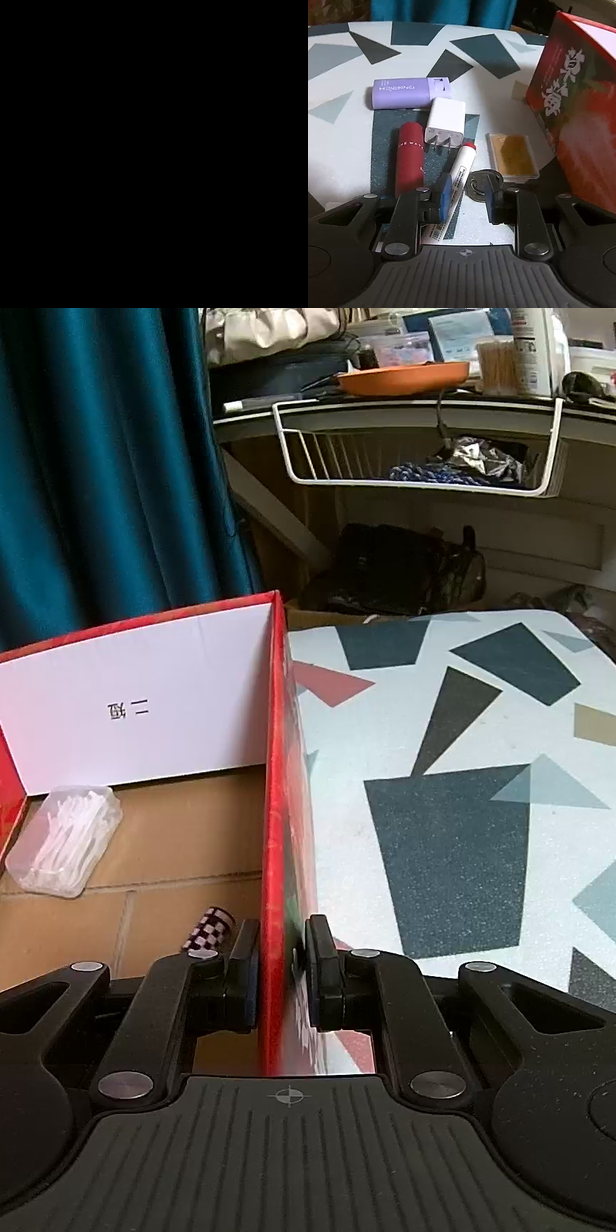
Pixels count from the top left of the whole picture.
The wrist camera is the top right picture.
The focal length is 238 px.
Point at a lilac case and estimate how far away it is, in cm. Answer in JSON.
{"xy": [411, 93], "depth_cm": 24.4}
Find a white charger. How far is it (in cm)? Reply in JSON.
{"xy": [445, 122], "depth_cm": 21.8}
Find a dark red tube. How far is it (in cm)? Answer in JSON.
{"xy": [409, 158], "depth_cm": 18.6}
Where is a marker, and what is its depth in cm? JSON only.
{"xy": [459, 178], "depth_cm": 18.8}
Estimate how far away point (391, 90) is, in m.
0.239
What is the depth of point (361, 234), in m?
0.066
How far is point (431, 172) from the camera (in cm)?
20.4
